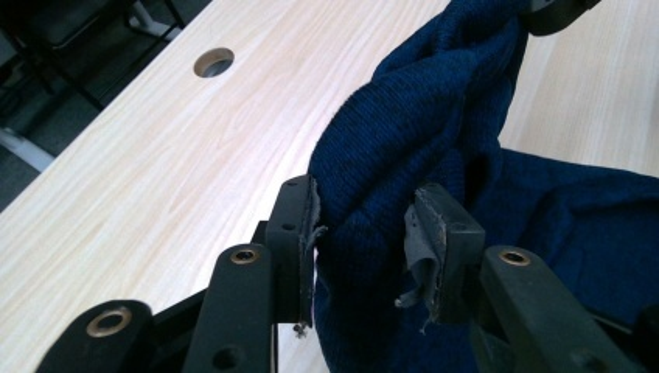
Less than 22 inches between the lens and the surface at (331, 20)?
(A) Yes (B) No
A
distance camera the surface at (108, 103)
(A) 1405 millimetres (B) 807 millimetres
A
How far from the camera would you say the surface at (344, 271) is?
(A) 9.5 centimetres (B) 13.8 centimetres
A
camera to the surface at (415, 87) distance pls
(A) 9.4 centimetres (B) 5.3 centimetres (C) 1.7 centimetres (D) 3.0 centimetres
A
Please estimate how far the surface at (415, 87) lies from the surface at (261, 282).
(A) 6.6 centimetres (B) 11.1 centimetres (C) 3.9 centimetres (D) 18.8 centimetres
A
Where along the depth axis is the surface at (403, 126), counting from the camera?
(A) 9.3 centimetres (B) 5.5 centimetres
A
